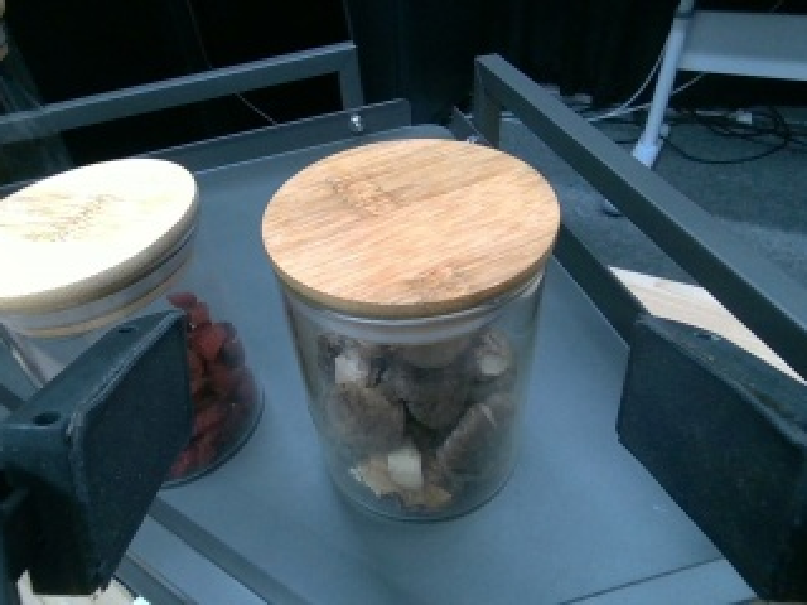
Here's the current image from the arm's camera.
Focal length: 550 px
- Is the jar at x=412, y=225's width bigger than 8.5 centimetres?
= no
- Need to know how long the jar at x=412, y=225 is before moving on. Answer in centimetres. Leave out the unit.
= 10.6
